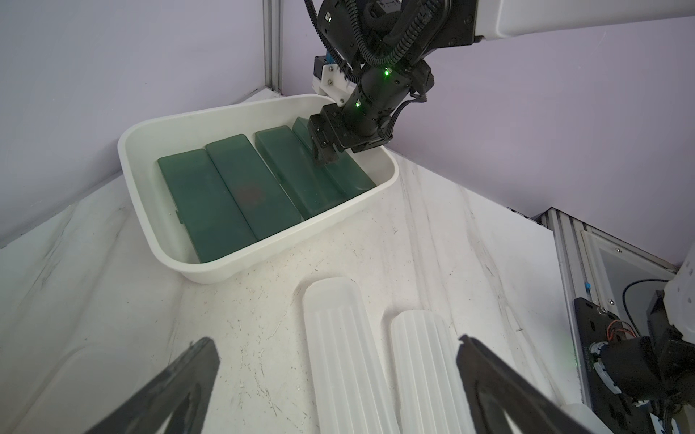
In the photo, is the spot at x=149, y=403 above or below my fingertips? Below.
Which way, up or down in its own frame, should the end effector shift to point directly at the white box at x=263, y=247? Down.
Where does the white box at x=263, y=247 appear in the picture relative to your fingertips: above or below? Above.
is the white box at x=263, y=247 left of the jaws Yes.
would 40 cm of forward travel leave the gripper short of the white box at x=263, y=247 No.
